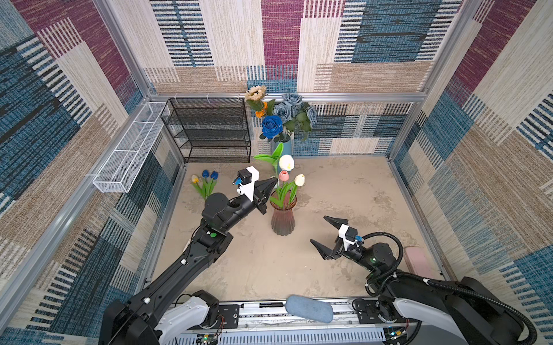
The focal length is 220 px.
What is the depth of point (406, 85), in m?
0.97
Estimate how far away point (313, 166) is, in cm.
120.7
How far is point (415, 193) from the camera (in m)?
1.09
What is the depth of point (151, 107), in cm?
93.5
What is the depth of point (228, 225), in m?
0.59
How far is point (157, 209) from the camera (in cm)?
101.8
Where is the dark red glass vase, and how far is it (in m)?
(283, 220), 0.961 m
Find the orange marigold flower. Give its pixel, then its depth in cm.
(259, 114), 95.9 cm
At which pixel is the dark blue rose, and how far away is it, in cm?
(272, 125), 71.7 cm
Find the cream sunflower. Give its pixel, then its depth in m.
(254, 97), 0.865 m
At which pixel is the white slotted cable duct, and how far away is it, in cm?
(372, 336), 71.1 cm
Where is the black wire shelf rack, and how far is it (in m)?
(207, 130), 1.131 m
